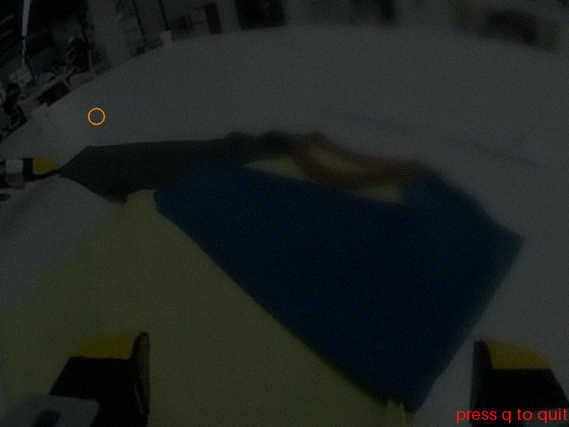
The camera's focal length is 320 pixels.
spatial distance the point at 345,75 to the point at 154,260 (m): 0.439
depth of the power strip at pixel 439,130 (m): 0.319
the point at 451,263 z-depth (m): 0.185
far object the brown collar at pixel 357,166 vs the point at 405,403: brown collar at pixel 357,166
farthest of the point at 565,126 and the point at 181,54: point at 181,54
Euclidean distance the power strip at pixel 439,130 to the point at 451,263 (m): 0.196
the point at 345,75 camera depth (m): 0.509
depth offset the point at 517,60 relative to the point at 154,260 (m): 0.228
